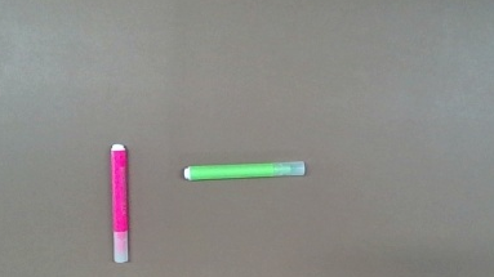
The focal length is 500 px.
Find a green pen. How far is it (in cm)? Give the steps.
Pixel: (293, 168)
Edges: (183, 173), (304, 169)
Apparent size = sqrt((304 - 183)^2 + (173 - 169)^2) = 121 px
Real size: about 13.5 cm
Depth = focal length * real size / apparent size = 500 * 13.5 / 121 = 55.8 cm
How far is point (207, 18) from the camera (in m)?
0.54
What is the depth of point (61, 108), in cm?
55.0
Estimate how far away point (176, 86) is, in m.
0.55
